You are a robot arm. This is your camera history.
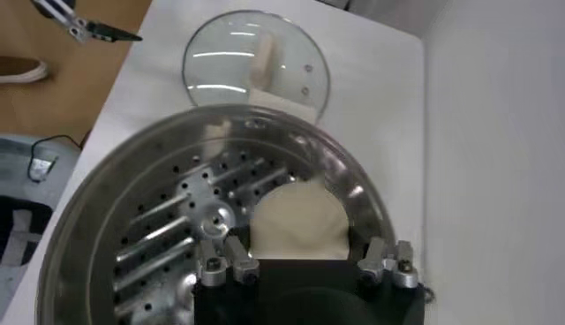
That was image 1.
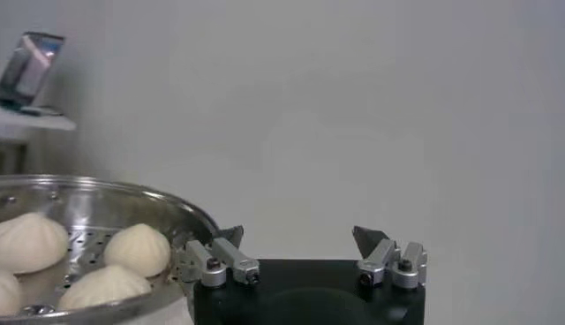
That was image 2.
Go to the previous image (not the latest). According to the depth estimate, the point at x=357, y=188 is 0.292 meters from the camera.
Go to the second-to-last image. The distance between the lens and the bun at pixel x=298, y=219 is 0.218 meters.
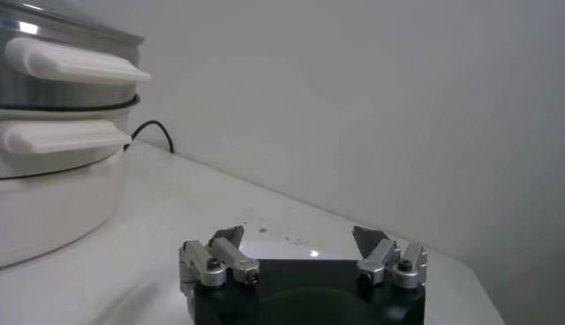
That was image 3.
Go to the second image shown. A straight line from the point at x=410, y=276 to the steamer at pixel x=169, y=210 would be 0.354 meters long.
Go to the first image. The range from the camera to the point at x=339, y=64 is 0.603 meters.
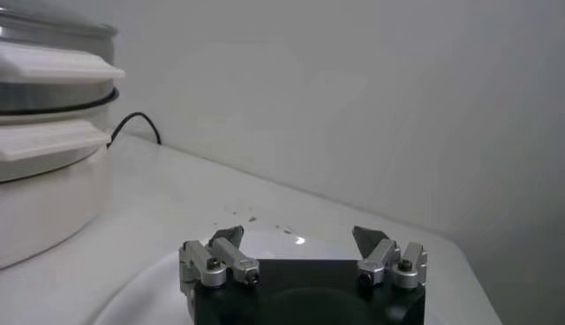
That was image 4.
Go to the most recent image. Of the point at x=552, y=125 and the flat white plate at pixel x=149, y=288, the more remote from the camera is the point at x=552, y=125.
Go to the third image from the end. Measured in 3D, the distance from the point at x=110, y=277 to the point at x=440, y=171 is 0.416 meters.
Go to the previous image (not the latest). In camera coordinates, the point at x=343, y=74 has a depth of 0.489 meters.
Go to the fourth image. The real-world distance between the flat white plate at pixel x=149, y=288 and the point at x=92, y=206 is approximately 0.140 meters.
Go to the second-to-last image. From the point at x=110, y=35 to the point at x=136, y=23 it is 0.421 meters.
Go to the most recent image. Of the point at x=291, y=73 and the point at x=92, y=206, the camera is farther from the point at x=291, y=73.
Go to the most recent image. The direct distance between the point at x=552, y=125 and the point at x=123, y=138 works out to 0.758 meters.
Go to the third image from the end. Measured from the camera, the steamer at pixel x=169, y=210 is 0.414 meters away.
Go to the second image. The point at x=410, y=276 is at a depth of 0.145 meters.
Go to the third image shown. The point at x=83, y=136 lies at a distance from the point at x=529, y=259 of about 0.624 meters.
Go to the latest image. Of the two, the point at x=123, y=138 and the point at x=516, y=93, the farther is the point at x=123, y=138.
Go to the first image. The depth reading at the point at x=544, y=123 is 0.372 meters.
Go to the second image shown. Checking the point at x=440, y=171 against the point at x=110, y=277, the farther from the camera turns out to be the point at x=440, y=171.
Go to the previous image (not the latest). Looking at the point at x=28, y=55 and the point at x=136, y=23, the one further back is the point at x=136, y=23.
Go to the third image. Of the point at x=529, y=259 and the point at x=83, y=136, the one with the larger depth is the point at x=529, y=259.
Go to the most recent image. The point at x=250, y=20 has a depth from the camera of 0.503 meters.
